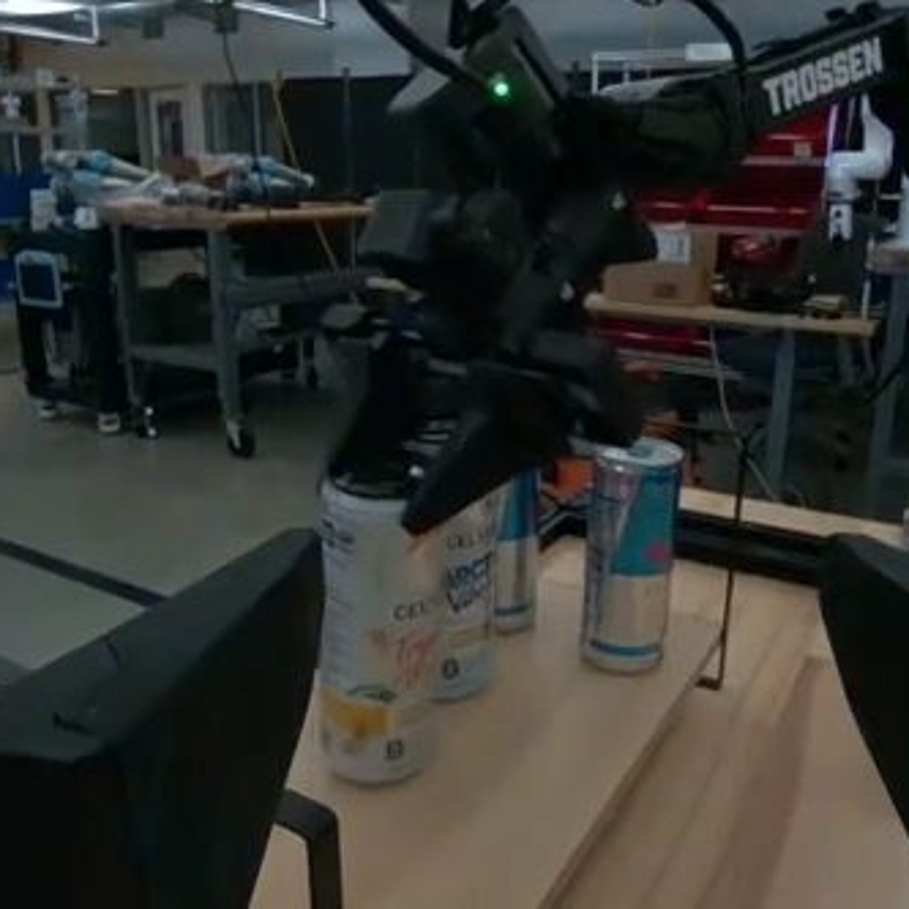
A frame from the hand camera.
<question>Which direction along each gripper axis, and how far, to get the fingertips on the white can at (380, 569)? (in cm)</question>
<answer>The hand-frame displacement from the fingertips to the white can at (380, 569) is 7.2 cm to the left, 14.0 cm down and 25.3 cm forward.</answer>
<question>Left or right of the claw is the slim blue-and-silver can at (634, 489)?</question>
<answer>Going by the photo, right.</answer>
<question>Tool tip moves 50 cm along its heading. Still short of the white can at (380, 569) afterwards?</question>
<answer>no</answer>
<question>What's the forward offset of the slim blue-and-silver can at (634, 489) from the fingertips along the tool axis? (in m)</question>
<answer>The slim blue-and-silver can at (634, 489): 0.362 m.</answer>
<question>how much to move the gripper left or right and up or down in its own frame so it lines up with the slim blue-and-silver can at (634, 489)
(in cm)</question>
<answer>It's 5.5 cm to the right and 14.9 cm down.</answer>
